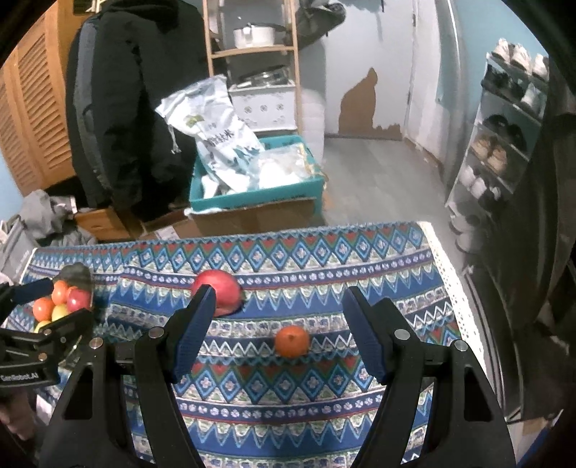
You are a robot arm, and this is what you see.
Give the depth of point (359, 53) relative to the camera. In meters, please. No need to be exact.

I'd say 1.06 meters.

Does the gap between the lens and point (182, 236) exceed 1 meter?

No

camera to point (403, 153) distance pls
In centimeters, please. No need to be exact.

I'd say 139 centimeters.

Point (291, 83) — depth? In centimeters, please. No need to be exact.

Point (291, 83) sits about 63 centimeters away.

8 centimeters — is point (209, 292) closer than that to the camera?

No

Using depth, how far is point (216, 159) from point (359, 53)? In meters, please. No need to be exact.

Around 1.34 meters.

